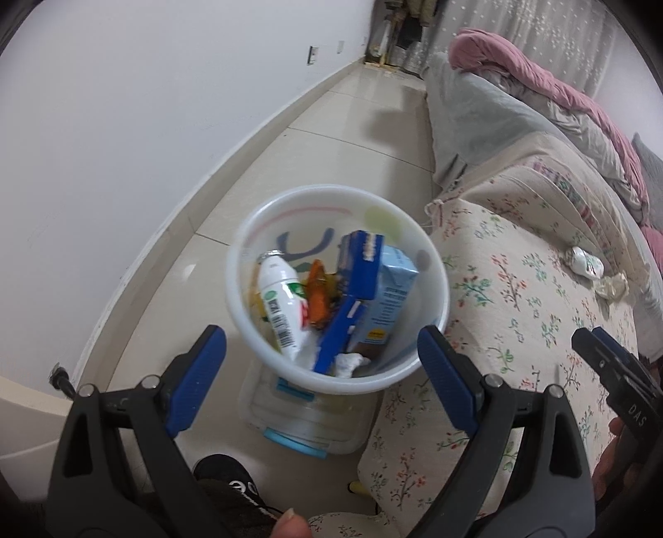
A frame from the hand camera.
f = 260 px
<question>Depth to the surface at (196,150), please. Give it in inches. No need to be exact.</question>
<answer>19 in</answer>
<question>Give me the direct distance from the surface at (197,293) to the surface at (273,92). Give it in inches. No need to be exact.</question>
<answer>26 in</answer>
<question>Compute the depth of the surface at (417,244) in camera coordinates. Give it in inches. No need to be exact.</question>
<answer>9 in</answer>
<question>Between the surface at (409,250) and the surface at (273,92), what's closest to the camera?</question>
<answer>the surface at (409,250)</answer>
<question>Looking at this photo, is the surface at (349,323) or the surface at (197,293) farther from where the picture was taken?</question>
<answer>the surface at (197,293)</answer>
